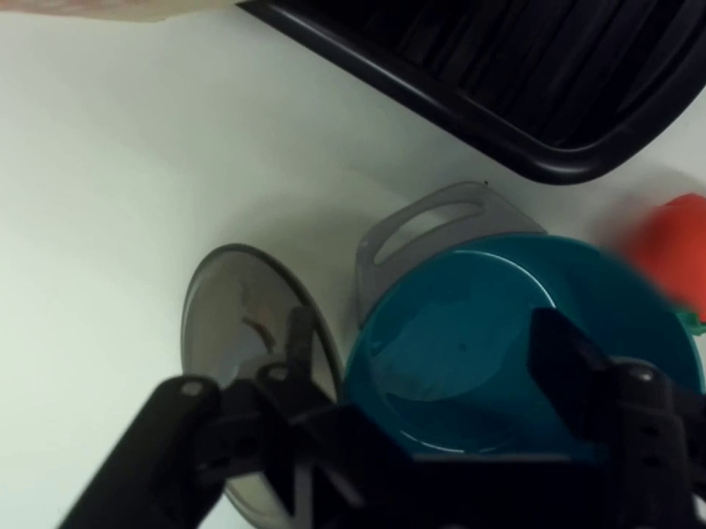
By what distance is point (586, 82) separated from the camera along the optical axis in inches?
9.43

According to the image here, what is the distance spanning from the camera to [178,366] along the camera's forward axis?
250mm

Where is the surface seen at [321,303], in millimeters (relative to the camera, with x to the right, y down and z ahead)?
(-15, 18, 249)

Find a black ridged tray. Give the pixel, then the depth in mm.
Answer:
(508,140), 214 mm

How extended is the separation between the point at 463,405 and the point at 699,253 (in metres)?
0.11

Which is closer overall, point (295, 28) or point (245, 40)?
point (295, 28)

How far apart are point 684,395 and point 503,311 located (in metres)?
0.12

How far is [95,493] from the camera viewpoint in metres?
0.08

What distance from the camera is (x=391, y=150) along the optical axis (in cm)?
24.2

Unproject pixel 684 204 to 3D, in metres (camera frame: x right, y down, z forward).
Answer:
(0.130, -0.024, 0.222)

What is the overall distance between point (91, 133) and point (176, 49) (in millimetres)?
54

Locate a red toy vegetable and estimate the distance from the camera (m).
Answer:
(704, 258), 0.207 m

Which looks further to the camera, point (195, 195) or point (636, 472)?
point (195, 195)

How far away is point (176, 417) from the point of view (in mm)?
102

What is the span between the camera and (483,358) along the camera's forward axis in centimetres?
24.7

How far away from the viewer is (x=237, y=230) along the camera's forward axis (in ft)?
0.80

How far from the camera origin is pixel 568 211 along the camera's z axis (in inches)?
9.75

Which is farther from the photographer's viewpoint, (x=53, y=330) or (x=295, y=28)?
(x=53, y=330)

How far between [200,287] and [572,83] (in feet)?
0.61

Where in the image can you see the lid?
(236, 322)

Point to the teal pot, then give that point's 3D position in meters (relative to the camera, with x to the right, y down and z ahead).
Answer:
(457, 330), at (0.047, 0.030, 0.245)
